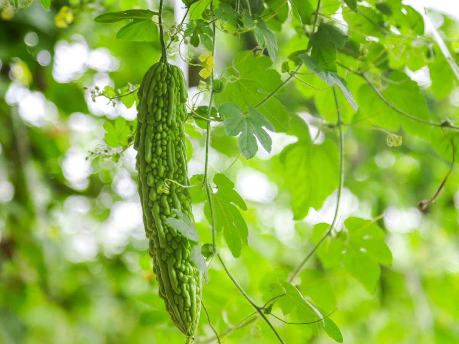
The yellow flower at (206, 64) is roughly 0.014 m across.
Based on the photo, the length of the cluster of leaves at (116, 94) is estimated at 0.053 m.
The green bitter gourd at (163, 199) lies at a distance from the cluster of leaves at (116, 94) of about 0.196 m.
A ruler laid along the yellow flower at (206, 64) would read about 0.025 m.
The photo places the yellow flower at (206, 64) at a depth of 0.560 m.
